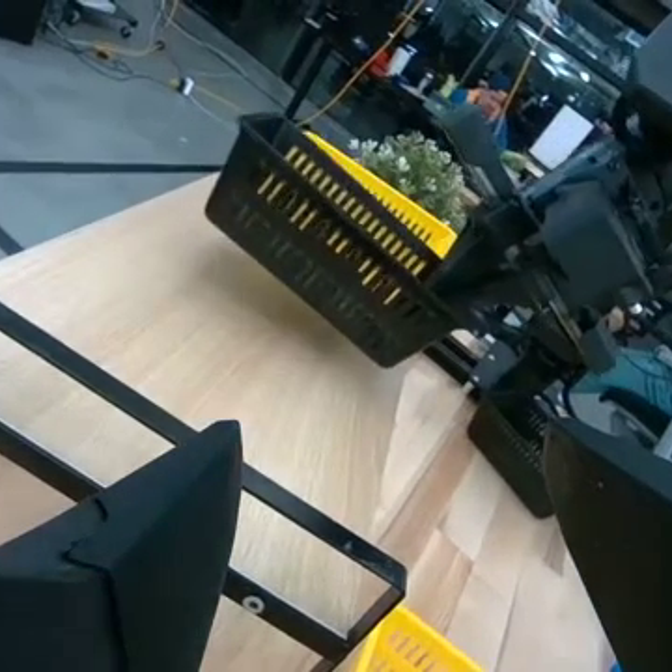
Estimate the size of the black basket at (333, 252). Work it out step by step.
True size ≈ 15.2 cm
Opposite edges: (231, 154), (439, 336)
Size in pixels = √((439 - 231)² + (336 - 154)²) = 276 px
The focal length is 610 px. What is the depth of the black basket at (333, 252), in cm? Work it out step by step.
Depth = focal length × true size / size in pixels = 610 × 15.2 / 276 = 33.6 cm
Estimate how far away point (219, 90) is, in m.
4.022
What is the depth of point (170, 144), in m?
3.074
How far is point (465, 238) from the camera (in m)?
0.358
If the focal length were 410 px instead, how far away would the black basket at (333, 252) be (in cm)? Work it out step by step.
Depth = focal length × true size / size in pixels = 410 × 15.2 / 276 = 22.6 cm
